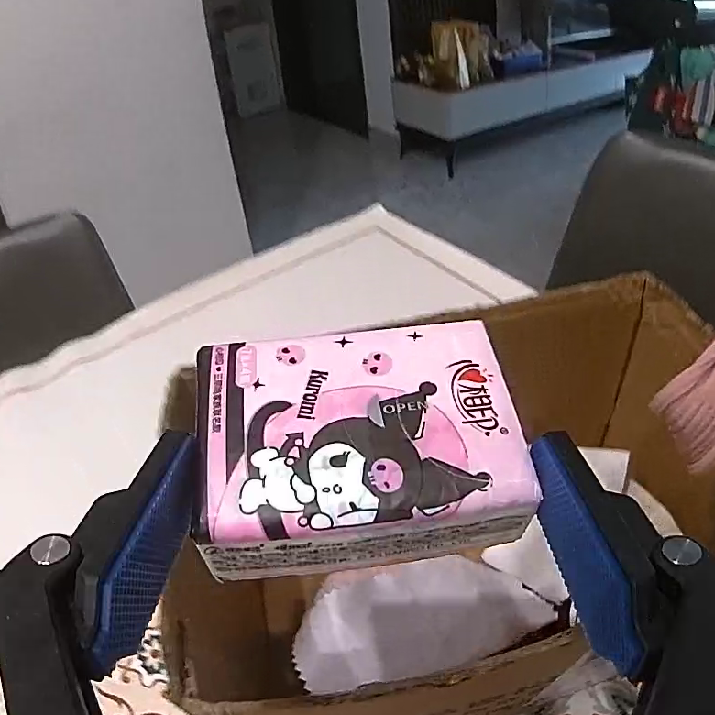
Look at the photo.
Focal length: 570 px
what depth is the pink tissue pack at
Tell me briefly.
Roughly 4.2 in from the viewpoint.
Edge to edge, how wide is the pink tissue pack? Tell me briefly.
Looks like 2.6 in.
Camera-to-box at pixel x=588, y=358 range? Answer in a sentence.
It's 10.9 in away.
